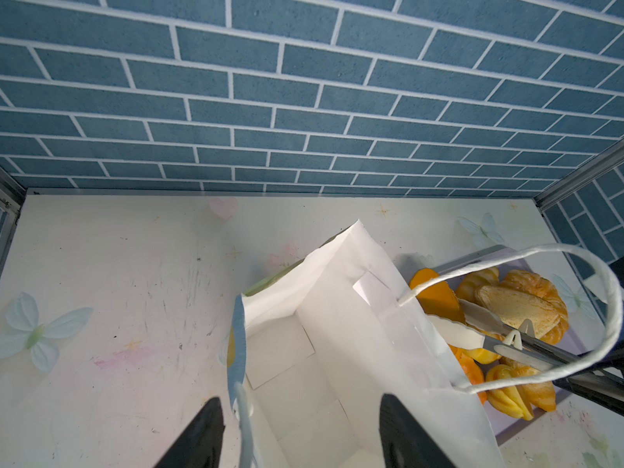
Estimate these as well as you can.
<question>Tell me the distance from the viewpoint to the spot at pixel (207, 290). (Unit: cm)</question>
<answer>About 42.2 centimetres from the camera.</answer>
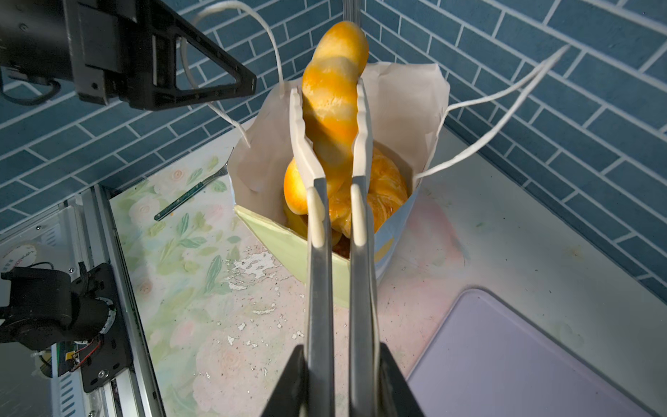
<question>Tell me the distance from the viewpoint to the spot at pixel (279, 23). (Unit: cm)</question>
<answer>About 56.7 centimetres from the camera.</answer>
